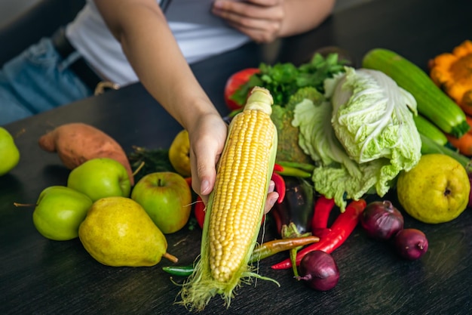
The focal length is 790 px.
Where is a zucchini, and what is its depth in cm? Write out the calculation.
Pixel: (419, 90)
Endpoints: (372, 49), (467, 131)
Size in pixels = √((467 - 372)² + (131 - 49)²) = 125 px
Physical size ≈ 16.9 cm
Distance = focal length × physical size / size in pixels = 790 × 16.9 / 125 = 106.8 cm
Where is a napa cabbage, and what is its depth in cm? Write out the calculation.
Pixel: (358, 134)
Endpoints: (337, 205), (376, 70)
Size in pixels = √((376 - 337)² + (205 - 70)²) = 141 px
Physical size ≈ 16.5 cm
Distance = focal length × physical size / size in pixels = 790 × 16.5 / 141 = 92.4 cm
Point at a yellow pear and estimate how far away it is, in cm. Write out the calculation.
Pixel: (122, 234)
Endpoints: (85, 217), (176, 259)
Size in pixels = √((176 - 85)² + (259 - 217)²) = 100 px
Physical size ≈ 10.9 cm
Distance = focal length × physical size / size in pixels = 790 × 10.9 / 100 = 86.1 cm
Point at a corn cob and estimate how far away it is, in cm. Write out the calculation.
Pixel: (235, 205)
Endpoints: (202, 309), (265, 90)
Size in pixels = √((265 - 202)² + (309 - 90)²) = 228 px
Physical size ≈ 22.6 cm
Distance = focal length × physical size / size in pixels = 790 × 22.6 / 228 = 78.3 cm
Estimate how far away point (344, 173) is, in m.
0.948
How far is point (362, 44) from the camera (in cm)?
132.7
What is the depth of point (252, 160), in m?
0.807
